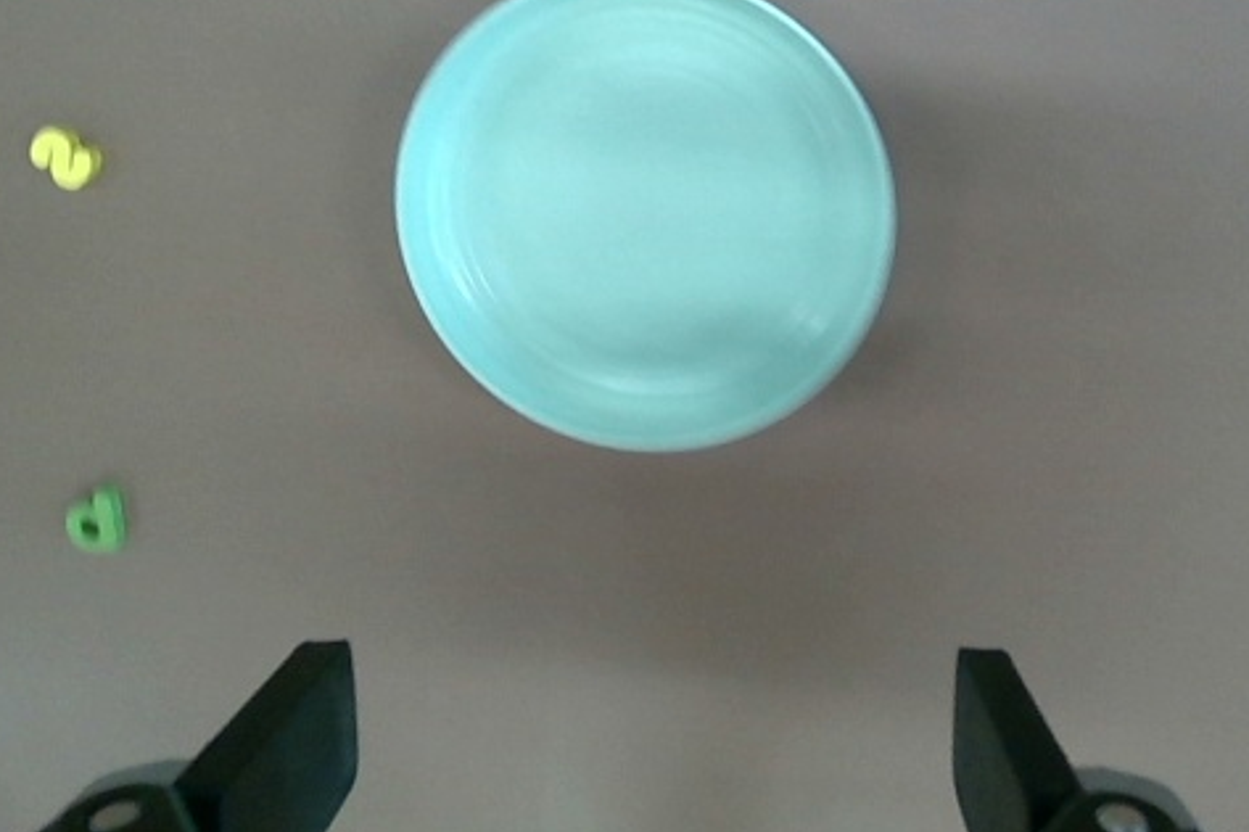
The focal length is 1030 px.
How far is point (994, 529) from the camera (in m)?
0.47
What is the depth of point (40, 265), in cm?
45.2
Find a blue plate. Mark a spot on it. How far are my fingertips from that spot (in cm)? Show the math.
Where the fingertips would meet: pixel (665, 674), depth ≈ 16.4 cm
Blue plate: pixel (648, 199), depth ≈ 42.5 cm
Forward = object depth - fingertip depth = 42.5 - 16.4 = 26.1 cm
Right of the fingertips ≈ -2.4 cm
Down from the fingertips ≈ -10.3 cm
Total distance = √(forward² + right² + down²) = √(26.1² + (-2.4)² + (-10.3)²) = 28.2 cm
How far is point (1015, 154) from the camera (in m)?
0.42
